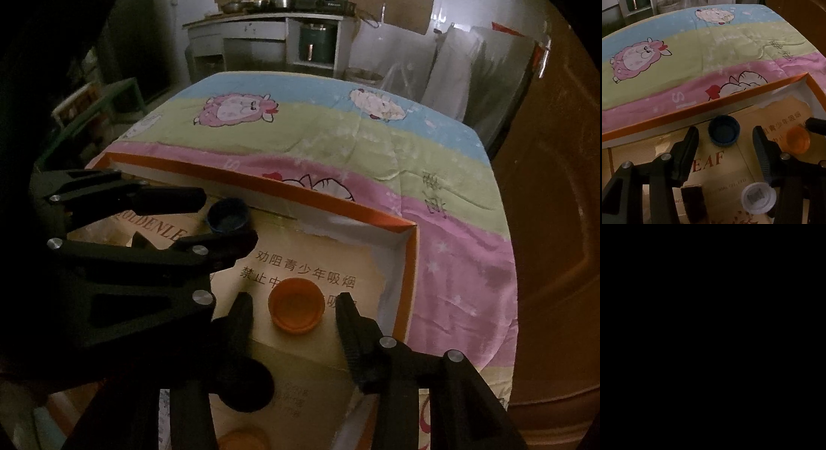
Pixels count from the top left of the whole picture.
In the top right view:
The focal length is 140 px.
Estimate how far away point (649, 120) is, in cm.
10.8
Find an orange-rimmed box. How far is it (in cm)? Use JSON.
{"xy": [660, 119], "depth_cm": 11.2}
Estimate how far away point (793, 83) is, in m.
0.15
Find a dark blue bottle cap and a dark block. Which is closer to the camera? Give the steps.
Dark blue bottle cap: at (724, 130), depth ~ 13.8 cm
Dark block: at (694, 198), depth ~ 8.2 cm
Depths: 8.2 < 13.8
Answer: dark block
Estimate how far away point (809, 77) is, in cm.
15.1
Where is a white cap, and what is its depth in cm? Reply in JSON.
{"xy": [758, 197], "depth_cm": 9.5}
